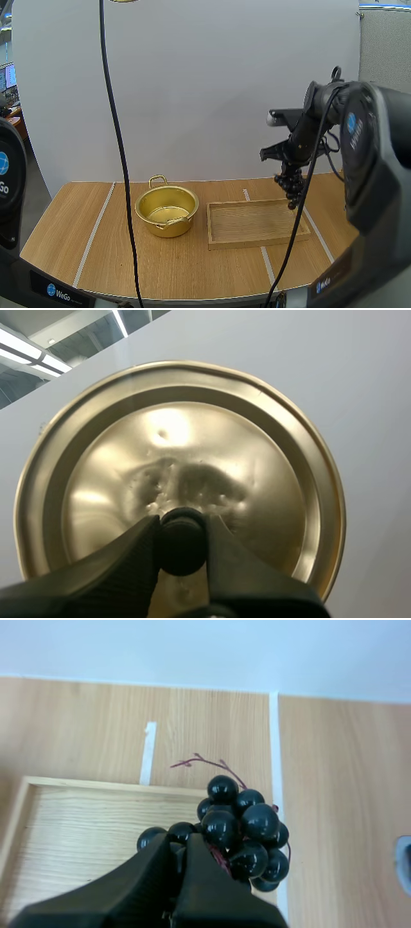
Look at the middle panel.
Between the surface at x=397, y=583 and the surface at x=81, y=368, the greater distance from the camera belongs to the surface at x=397, y=583.
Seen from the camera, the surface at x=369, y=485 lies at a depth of 41.9 cm.
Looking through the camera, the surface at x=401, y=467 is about 42.4 cm away.
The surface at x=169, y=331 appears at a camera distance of 38.6 cm.
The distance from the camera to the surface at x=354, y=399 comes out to 39.8 cm.
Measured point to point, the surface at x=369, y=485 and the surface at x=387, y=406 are 13.3 cm apart.
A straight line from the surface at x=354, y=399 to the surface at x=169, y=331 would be 31.3 cm long.
